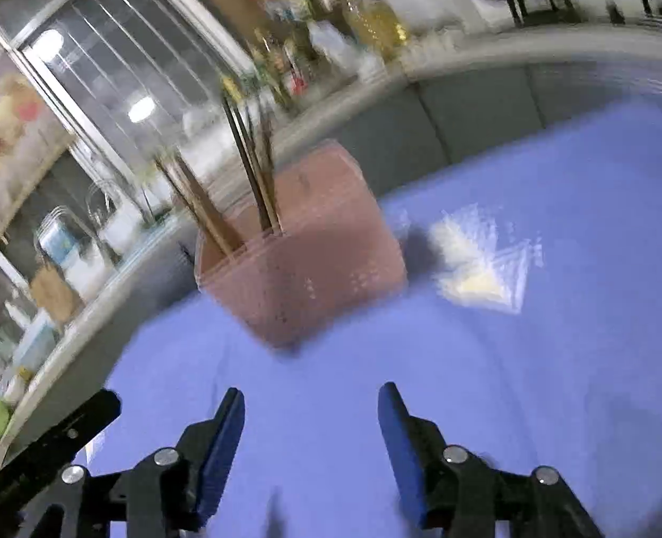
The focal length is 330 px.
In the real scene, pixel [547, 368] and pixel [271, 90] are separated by 1297 millimetres, point to point.
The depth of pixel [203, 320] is 466 millimetres.
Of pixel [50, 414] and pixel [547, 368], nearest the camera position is pixel [547, 368].
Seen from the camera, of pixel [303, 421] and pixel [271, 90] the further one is pixel [271, 90].
